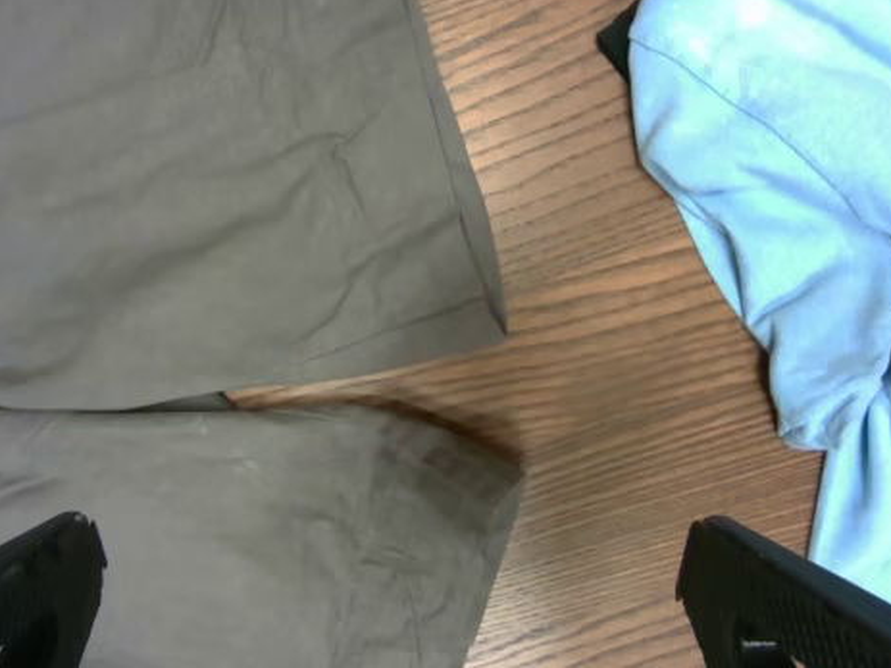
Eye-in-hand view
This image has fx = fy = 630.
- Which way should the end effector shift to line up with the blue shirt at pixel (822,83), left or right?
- With respect to the fingers, the blue shirt at pixel (822,83) is located on the right.
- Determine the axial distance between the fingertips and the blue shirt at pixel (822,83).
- The blue shirt at pixel (822,83) lies ahead of the gripper tips, along the gripper axis, by 18.8cm.
